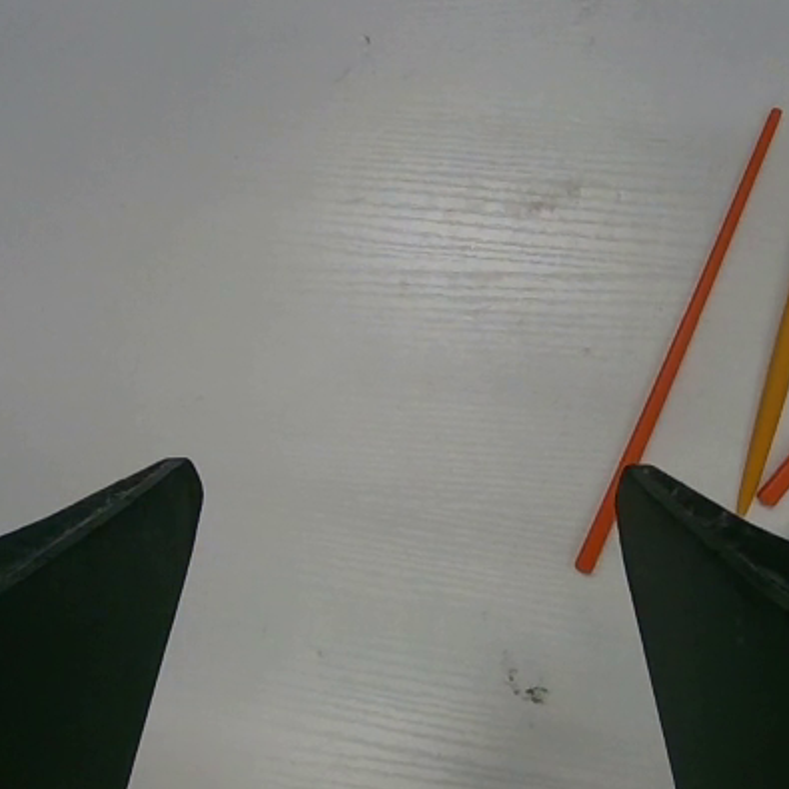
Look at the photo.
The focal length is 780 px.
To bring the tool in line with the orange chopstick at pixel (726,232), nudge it right.
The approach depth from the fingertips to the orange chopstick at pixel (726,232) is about 14.9 cm.
